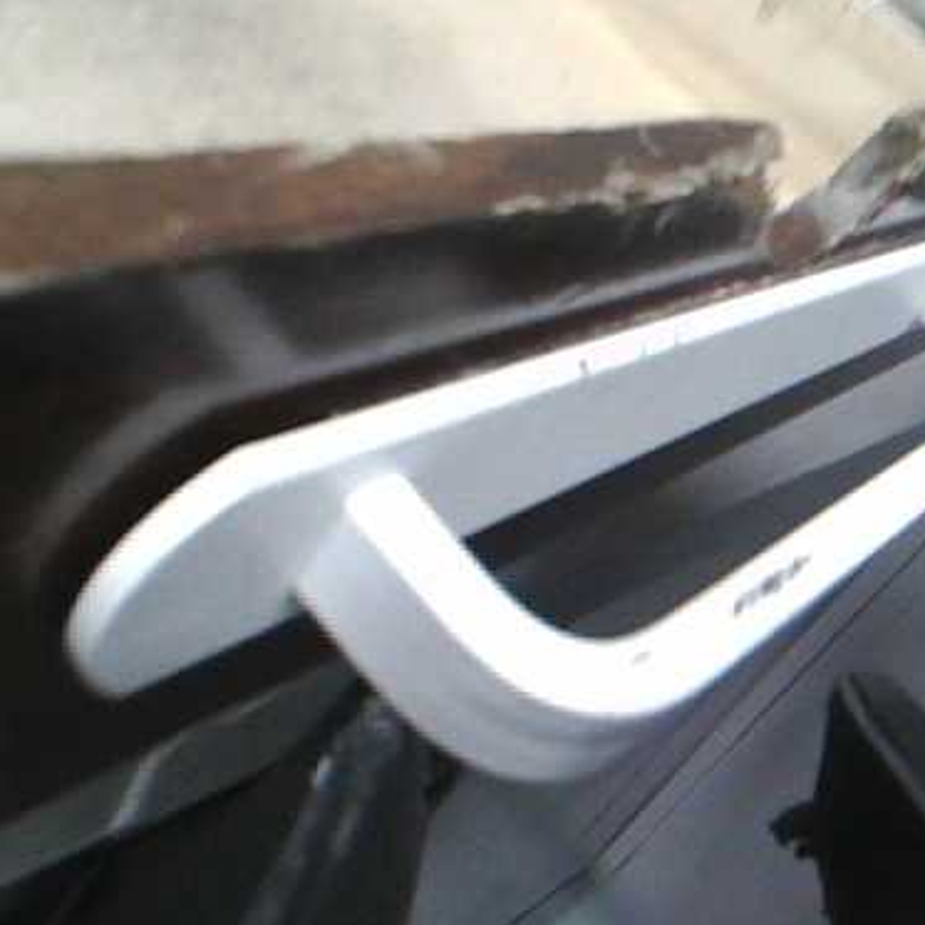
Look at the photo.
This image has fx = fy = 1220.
(1) Based on the hand-eye camera, up or down to aim at the white handle?
Solution: Move up in the image.
(2) How far should you strafe to line up with the white handle in m?
Solution: 0.005 m left, roughly.
